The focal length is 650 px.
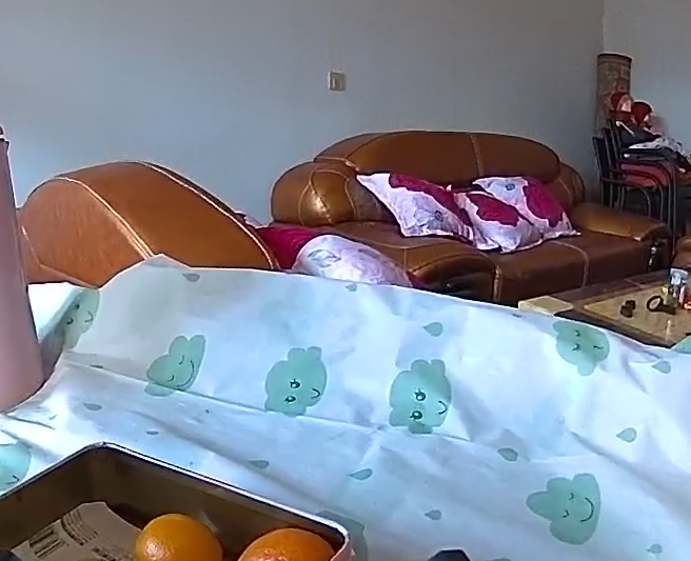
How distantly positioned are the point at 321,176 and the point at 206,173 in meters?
0.490

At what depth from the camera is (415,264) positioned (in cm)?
224.5

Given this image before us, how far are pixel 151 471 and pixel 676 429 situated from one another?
0.335 metres

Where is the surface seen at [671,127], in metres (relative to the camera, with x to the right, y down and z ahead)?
(2.356, -1.155, 4.141)

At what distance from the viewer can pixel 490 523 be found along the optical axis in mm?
322

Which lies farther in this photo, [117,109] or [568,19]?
[568,19]

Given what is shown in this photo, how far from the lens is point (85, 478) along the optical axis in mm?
295

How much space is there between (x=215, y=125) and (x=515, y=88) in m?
2.053

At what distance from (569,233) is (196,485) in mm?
3212

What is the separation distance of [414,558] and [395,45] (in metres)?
3.259

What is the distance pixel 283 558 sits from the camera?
0.229 m

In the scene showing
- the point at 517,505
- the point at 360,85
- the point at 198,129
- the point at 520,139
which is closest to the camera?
the point at 517,505

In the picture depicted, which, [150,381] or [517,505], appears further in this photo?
[150,381]

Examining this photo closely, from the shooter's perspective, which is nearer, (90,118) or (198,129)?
(90,118)

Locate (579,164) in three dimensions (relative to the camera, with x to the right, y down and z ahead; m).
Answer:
(1.673, -0.853, 4.346)

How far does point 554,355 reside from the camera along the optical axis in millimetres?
434

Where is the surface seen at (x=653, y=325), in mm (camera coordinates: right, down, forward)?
(889, 95, 1707)

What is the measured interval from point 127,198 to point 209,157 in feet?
4.415

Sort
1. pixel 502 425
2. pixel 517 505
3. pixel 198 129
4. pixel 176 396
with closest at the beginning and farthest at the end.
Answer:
pixel 517 505
pixel 502 425
pixel 176 396
pixel 198 129

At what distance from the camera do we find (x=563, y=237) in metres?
3.137

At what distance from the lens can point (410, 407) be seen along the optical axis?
435 millimetres

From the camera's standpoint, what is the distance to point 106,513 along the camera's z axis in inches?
11.97

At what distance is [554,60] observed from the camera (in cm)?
406.8
